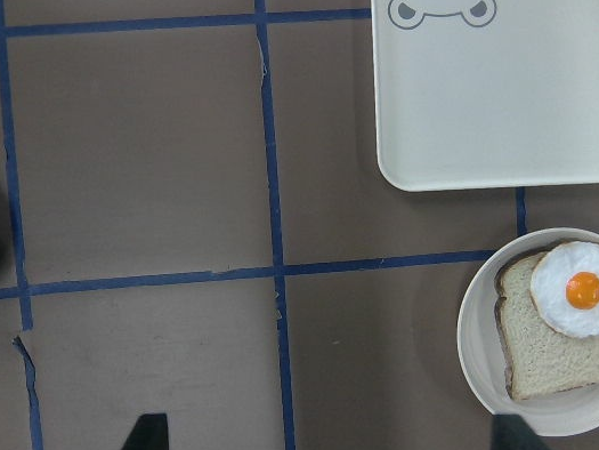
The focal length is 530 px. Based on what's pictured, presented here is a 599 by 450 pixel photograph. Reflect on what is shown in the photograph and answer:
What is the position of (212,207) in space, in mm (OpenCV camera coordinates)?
(-82, -17, 501)

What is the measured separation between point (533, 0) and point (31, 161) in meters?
0.501

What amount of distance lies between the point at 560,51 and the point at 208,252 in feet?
1.287

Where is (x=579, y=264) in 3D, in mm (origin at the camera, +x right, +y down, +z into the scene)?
(262, 37, 503)

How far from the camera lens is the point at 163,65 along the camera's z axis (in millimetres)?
495

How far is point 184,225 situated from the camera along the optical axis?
49.9 centimetres

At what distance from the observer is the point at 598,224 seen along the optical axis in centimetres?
53.1

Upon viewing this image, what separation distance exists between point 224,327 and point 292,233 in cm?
11.1

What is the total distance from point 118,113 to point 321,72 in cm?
19.5

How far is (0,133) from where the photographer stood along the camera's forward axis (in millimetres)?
484

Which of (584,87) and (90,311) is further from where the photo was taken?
(584,87)

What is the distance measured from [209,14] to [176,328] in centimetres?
29.8

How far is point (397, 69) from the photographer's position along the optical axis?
51.1 centimetres

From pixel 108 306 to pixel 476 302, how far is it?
351mm

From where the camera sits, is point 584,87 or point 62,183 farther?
point 584,87

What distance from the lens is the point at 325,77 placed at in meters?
0.507

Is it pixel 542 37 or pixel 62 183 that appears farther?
pixel 542 37

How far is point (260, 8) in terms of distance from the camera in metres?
0.501

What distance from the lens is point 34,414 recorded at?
49.2cm

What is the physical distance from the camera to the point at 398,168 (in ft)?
1.681

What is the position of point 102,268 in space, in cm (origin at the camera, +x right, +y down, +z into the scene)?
(-18.6, 4.1, 49.4)
